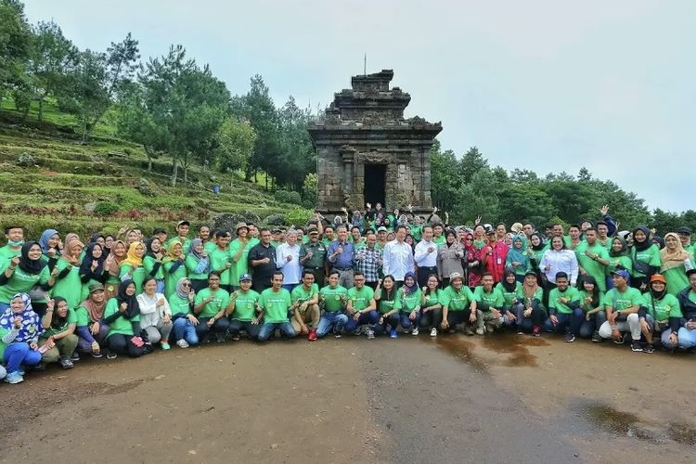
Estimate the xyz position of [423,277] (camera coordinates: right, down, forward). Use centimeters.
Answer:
(139, 84, 788)

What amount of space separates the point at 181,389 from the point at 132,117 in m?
27.0

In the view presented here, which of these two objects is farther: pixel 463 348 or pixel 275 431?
pixel 463 348

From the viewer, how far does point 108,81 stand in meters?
36.8

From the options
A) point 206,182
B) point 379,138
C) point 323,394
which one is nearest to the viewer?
point 323,394

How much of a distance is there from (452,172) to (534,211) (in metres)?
8.10

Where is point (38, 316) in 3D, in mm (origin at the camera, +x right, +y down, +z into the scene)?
(-3747, 1028, 5195)

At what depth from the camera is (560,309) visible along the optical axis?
22.7 feet

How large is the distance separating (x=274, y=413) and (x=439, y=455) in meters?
1.60

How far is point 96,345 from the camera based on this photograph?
5.60m

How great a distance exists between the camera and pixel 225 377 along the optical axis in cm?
508

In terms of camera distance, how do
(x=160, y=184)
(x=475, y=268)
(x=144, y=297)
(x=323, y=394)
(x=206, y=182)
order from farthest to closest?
1. (x=206, y=182)
2. (x=160, y=184)
3. (x=475, y=268)
4. (x=144, y=297)
5. (x=323, y=394)

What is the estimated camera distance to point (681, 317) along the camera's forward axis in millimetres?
5941

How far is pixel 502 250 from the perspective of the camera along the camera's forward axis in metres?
7.66

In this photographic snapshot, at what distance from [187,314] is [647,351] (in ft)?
21.8

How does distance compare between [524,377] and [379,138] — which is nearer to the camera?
[524,377]

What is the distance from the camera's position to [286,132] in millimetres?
43469

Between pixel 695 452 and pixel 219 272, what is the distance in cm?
614

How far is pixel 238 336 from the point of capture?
666cm

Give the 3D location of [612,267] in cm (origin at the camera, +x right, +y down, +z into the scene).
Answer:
(426, 57, 690)

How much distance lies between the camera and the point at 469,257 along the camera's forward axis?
25.7ft

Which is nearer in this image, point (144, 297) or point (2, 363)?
point (2, 363)

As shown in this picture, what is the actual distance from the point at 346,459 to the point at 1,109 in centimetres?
4116
